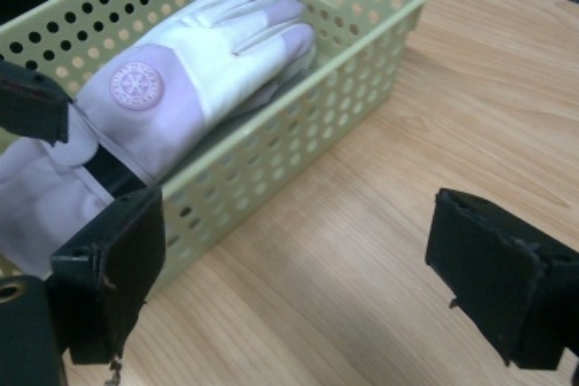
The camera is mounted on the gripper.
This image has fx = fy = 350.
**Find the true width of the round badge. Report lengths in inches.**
The round badge: about 1.2 in.

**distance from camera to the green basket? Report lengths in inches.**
10.7 in, roughly.

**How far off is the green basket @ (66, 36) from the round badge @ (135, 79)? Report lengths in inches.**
It's about 4.7 in.

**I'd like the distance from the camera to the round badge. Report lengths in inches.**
About 8.1 in from the camera.

